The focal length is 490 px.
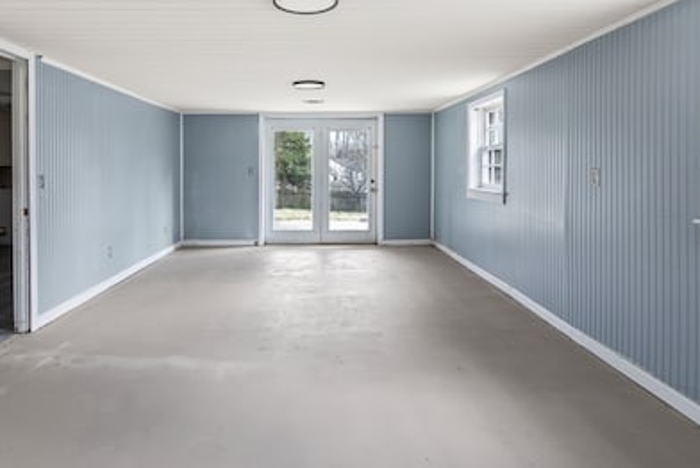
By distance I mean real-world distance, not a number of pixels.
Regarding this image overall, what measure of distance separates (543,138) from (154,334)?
3.40 m

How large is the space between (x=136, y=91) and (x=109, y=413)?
401cm

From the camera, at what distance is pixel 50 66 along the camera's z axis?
368cm

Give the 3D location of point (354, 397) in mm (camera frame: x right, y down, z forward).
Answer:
(10, 842, 2695)

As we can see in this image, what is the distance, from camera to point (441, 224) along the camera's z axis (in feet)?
24.0

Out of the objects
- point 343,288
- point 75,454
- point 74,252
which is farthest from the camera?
point 343,288

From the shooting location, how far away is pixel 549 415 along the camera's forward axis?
258 centimetres

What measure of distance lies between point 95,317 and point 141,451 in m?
2.19

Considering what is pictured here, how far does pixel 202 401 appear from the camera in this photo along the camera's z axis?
2601 mm

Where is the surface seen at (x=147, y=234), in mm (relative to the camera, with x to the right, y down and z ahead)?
(-2580, -6, 6048)

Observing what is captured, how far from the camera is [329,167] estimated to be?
25.2 ft

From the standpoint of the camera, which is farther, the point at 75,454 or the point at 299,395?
the point at 299,395

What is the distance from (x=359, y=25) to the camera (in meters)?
2.89

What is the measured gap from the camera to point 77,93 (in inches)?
162

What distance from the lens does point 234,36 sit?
3.08 meters

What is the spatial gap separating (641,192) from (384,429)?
1.93 meters

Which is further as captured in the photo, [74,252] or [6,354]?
[74,252]

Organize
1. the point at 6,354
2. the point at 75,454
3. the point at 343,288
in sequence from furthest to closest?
the point at 343,288, the point at 6,354, the point at 75,454

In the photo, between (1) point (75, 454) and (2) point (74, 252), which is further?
(2) point (74, 252)

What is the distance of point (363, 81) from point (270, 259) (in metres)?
2.78

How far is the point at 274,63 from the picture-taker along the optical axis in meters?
3.93

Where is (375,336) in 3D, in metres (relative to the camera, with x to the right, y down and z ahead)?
(0.17, 0.72, 3.65)

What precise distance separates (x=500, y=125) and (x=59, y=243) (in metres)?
4.42
